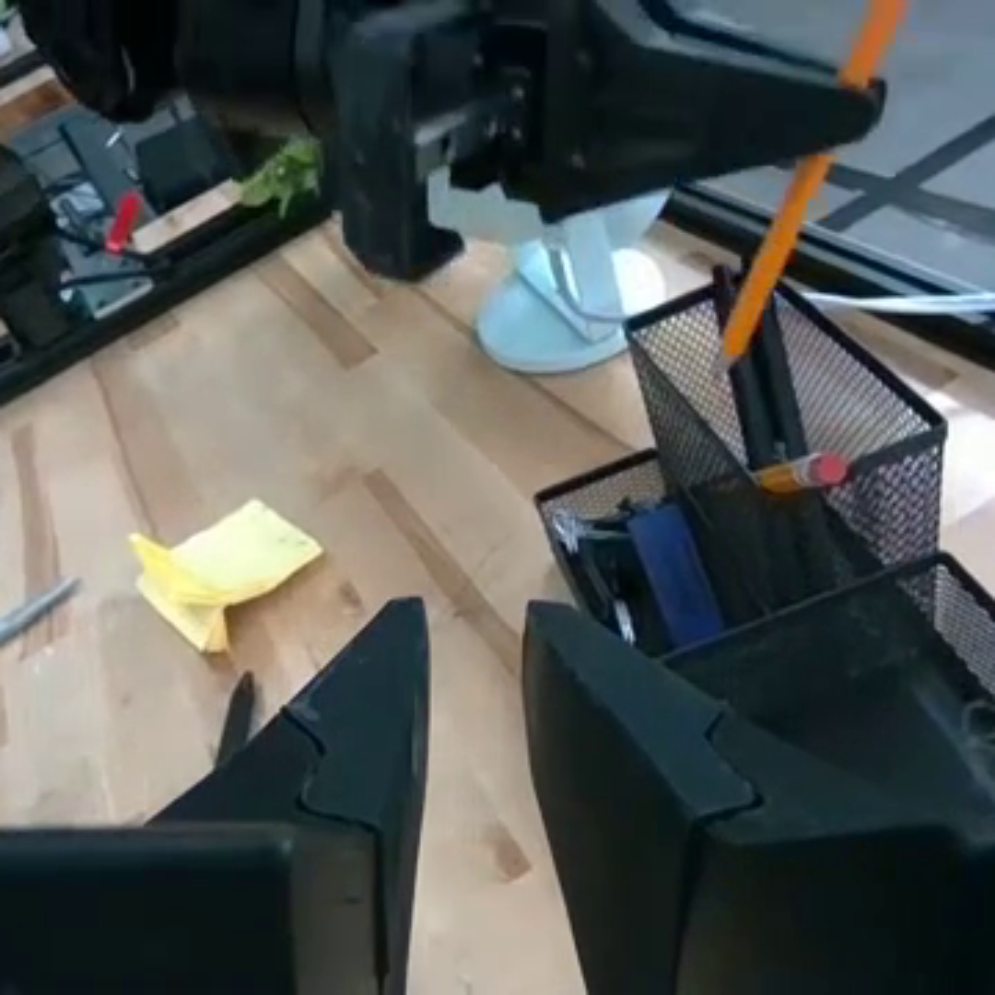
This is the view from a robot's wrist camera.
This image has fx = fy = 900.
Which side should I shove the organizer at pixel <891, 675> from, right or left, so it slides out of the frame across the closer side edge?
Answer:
left
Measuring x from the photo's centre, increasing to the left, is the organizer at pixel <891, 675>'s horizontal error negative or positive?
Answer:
negative
